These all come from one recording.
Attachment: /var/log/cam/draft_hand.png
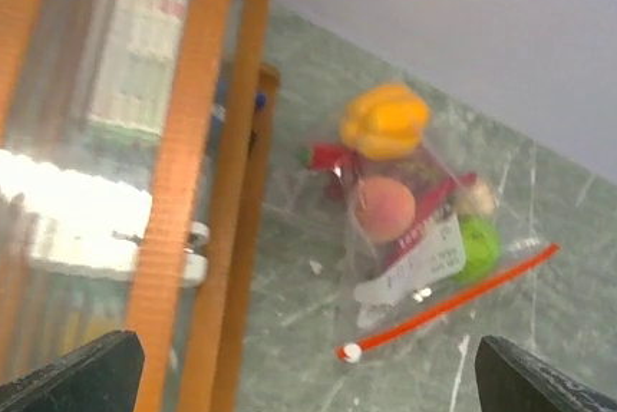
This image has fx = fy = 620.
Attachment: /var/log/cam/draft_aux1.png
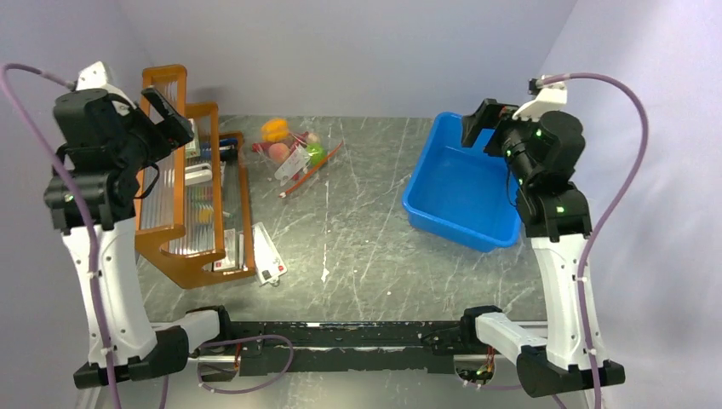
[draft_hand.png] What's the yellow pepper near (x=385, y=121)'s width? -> 9 cm
